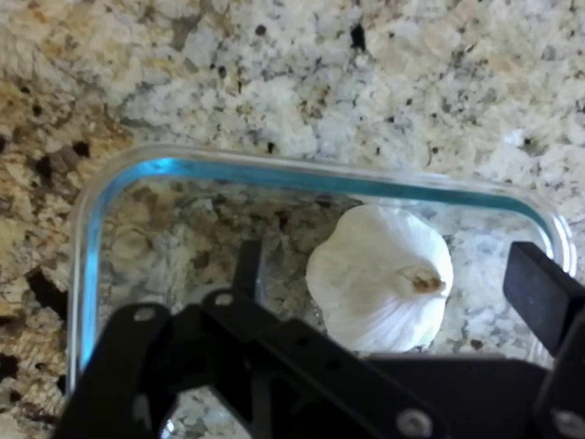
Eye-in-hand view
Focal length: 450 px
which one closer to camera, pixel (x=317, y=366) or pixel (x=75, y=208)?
pixel (x=317, y=366)

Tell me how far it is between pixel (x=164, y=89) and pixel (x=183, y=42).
about 2.1 centimeters

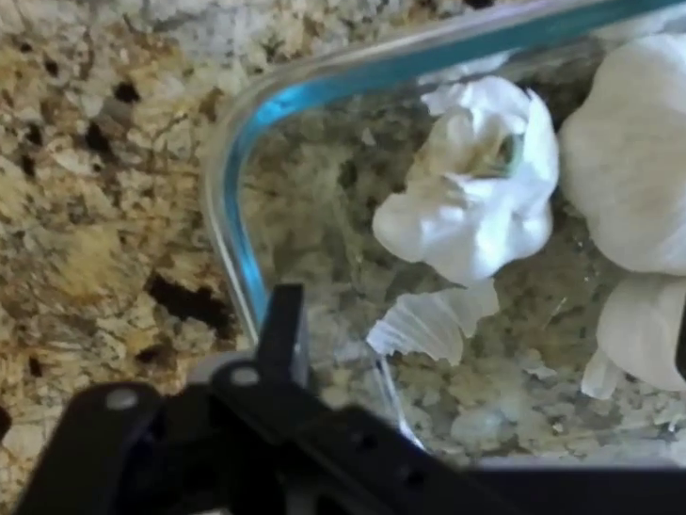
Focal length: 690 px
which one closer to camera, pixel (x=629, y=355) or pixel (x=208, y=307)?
pixel (x=629, y=355)

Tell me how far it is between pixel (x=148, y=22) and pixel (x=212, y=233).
about 6.5 centimeters

